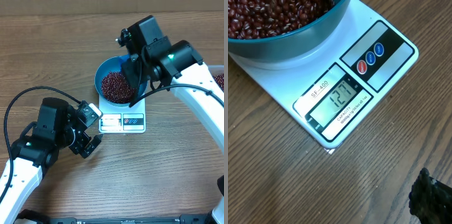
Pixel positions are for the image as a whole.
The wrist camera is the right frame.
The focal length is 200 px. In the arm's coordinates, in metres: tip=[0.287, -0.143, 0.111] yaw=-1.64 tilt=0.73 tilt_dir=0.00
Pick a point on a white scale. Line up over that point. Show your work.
White scale: pixel (382, 46)
Spot straight below the gripper: (326, 175)
Error right in the image ≈ 0.063 m
Error up in the image ≈ 0.139 m
Image right, in the arm's axes = (cos(yaw), sin(yaw)) = (cos(-1.64), sin(-1.64)) = (-0.069, -0.998)
Image up, in the arm's axes = (-sin(yaw), cos(yaw)) = (0.998, -0.069)
Move = error right × image right + error up × image up = 0.063 × (-0.069, -0.998) + 0.139 × (0.998, -0.069) = (0.134, -0.072) m
Target = tip + move = (0.287, -0.143) + (0.134, -0.072) = (0.421, -0.215) m
Distance to move = √(0.134² + (-0.072)²) = 0.152 m
Lined up before the move (within 0.02 m)? 0.152 ≥ 0.02, so no
